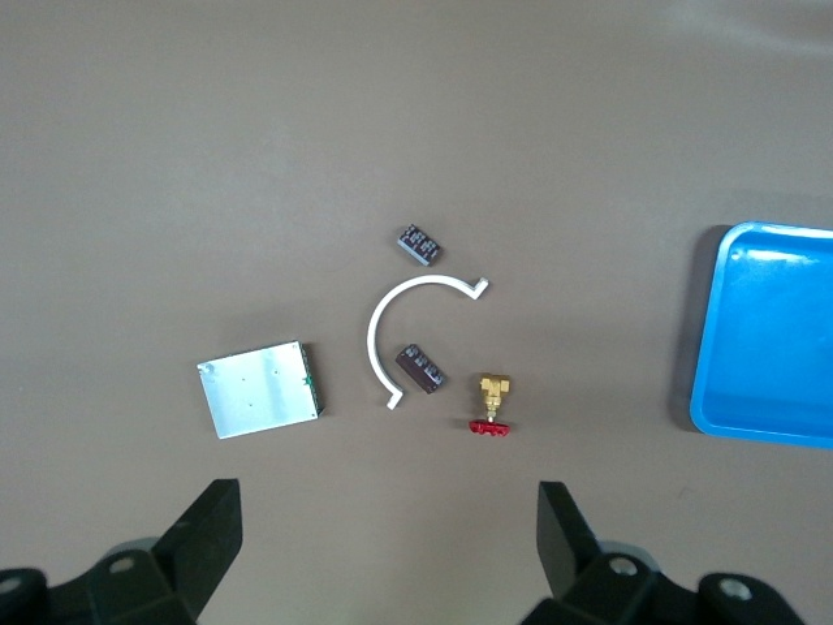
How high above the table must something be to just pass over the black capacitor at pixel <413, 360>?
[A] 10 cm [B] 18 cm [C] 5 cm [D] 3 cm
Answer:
D
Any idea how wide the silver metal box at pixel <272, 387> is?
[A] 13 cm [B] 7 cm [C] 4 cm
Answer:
A
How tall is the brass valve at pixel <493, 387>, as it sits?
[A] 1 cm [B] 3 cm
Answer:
B
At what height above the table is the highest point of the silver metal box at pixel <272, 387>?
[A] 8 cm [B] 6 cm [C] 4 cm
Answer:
C
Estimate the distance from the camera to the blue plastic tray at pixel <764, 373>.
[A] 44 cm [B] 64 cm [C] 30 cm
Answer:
B
